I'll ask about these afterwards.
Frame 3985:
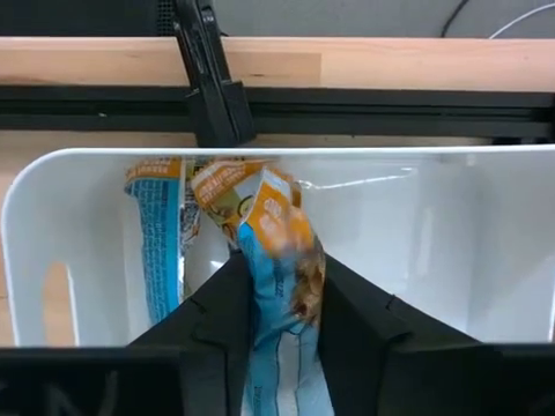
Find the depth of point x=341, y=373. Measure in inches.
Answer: 3.2 inches
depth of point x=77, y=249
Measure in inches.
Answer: 5.6 inches
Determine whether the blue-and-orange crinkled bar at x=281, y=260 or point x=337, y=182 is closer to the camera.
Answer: the blue-and-orange crinkled bar at x=281, y=260
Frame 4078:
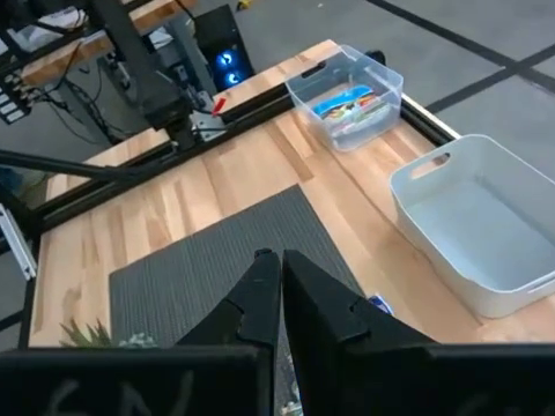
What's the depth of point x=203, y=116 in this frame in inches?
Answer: 30.6 inches
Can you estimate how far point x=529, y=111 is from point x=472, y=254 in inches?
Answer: 62.7 inches
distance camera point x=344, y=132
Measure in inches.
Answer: 25.4 inches
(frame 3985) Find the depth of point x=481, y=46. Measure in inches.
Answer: 7.3 inches
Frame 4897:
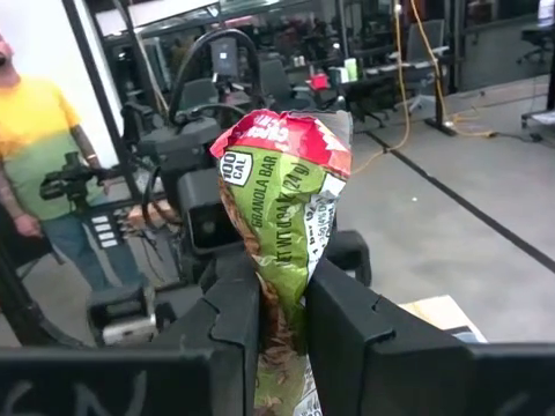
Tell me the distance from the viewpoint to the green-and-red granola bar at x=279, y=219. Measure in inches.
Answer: 3.0 inches
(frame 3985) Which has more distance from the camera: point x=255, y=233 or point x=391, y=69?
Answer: point x=391, y=69
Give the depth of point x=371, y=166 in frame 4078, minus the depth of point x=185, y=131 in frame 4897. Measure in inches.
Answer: 13.3 inches
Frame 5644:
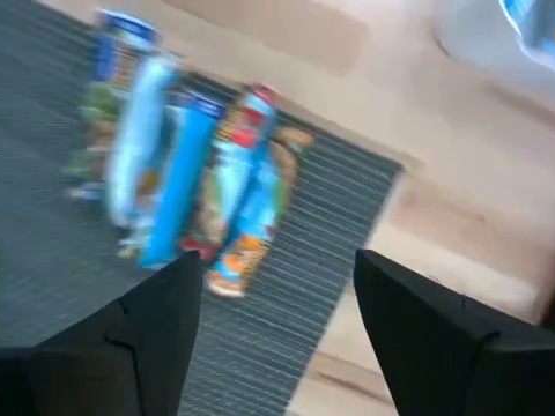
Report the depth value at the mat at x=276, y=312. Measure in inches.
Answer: 12.1 inches
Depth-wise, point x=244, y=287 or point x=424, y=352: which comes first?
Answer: point x=424, y=352
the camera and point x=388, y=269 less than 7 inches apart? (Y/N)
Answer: Y
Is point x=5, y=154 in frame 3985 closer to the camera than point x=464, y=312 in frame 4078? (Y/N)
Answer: Y
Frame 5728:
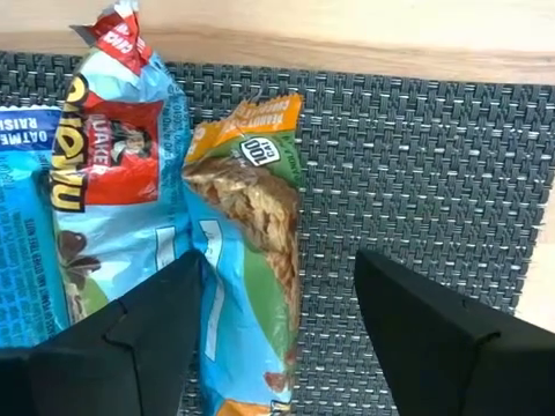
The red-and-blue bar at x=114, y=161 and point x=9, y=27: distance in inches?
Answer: 2.1 inches
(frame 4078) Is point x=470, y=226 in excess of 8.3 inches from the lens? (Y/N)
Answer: Y
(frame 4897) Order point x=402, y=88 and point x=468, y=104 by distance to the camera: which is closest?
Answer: point x=402, y=88
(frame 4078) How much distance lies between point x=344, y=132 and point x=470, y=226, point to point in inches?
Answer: 9.8 inches
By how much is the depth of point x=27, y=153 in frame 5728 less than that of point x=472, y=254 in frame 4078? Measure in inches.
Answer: 14.9 inches
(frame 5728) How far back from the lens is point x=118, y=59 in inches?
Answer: 3.2 inches
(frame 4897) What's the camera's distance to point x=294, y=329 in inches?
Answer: 3.5 inches
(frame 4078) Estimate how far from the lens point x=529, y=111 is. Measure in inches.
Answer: 67.7 inches
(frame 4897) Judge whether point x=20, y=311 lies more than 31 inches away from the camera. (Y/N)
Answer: N
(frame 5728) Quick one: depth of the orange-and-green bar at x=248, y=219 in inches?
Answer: 3.7 inches
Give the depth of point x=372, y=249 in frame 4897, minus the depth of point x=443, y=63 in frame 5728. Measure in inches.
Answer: 98.4 inches
